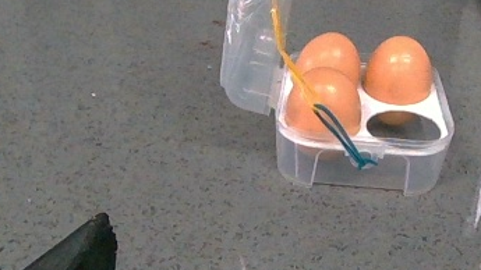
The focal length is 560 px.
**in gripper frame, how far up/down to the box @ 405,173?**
Down by 11.1 centimeters.

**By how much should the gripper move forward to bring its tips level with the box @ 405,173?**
17.4 centimeters.

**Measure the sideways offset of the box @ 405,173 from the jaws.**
Right by 5.4 centimeters.

